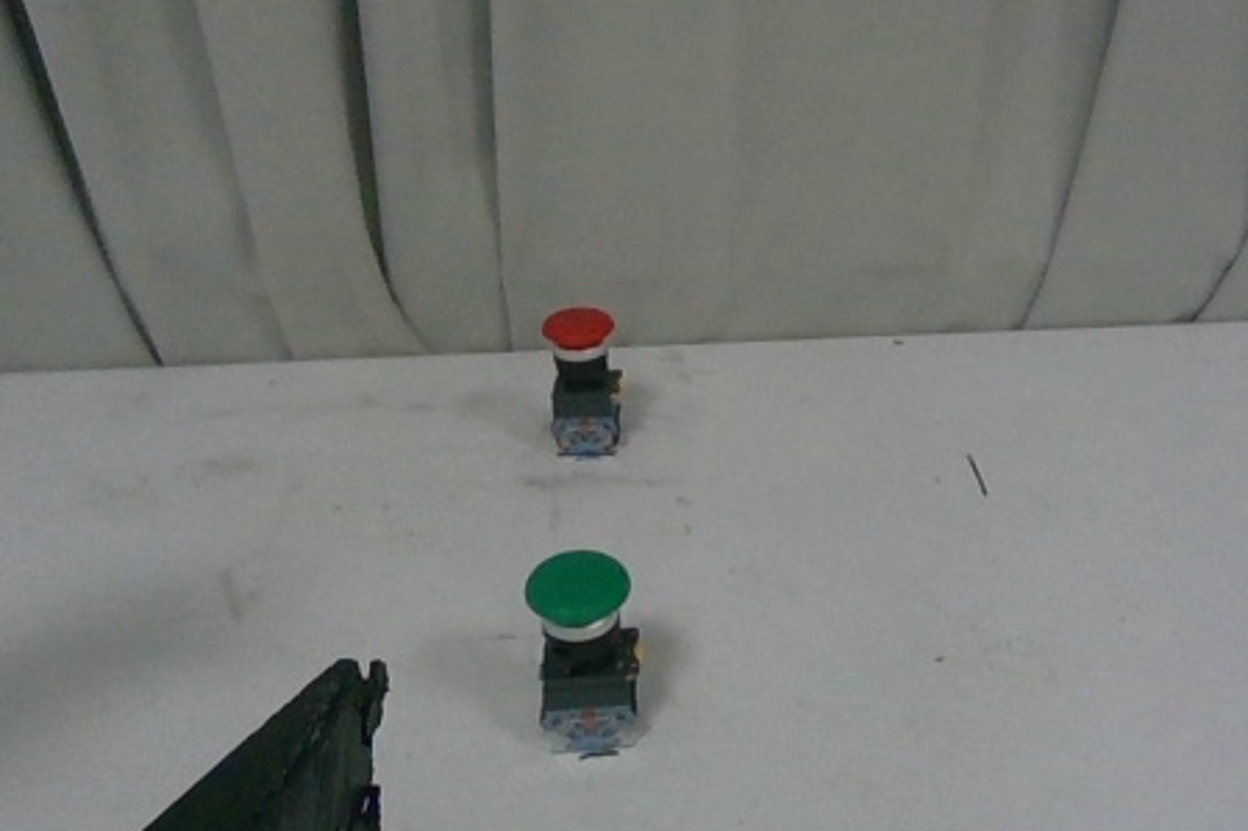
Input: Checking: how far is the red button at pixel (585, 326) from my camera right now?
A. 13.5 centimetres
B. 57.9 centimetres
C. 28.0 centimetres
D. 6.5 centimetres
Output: B. 57.9 centimetres
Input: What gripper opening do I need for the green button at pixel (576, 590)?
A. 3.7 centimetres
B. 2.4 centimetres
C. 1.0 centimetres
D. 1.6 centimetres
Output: A. 3.7 centimetres
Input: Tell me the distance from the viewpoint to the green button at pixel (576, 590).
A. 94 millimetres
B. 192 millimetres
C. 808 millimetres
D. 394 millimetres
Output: D. 394 millimetres
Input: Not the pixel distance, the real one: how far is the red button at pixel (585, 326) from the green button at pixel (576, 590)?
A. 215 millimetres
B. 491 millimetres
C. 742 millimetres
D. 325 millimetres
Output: A. 215 millimetres
